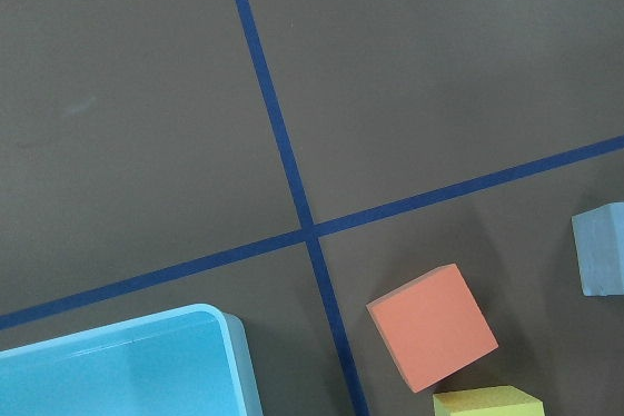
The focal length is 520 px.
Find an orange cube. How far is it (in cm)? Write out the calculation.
Location: (434, 328)
Opposite edges: (389, 350), (477, 303)
Apparent span = √((477 − 389)² + (350 − 303)²) = 100 px
True span ≈ 6.3 cm
Depth = focal length × true span ÷ apparent span = 520 × 6.3 ÷ 100 = 32.8 cm
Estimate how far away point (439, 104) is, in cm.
40.7
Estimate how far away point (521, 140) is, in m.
0.407
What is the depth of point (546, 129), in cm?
40.9
